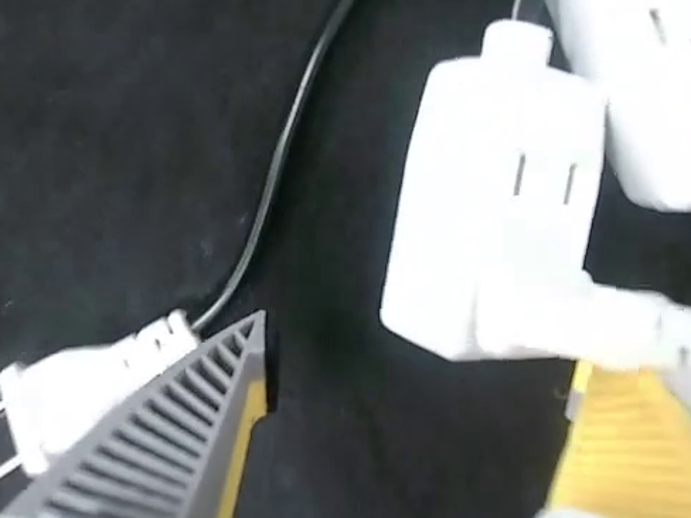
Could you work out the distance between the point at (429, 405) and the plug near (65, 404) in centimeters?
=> approx. 7.4 centimeters
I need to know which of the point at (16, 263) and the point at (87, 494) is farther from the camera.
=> the point at (16, 263)
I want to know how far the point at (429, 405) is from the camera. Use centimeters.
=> approx. 13.6 centimeters
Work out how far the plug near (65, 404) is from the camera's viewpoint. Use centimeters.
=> approx. 12.8 centimeters
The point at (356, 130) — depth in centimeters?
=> approx. 13.0 centimeters
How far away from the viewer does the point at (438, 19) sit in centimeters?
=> approx. 12.6 centimeters
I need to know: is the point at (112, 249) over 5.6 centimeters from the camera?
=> yes
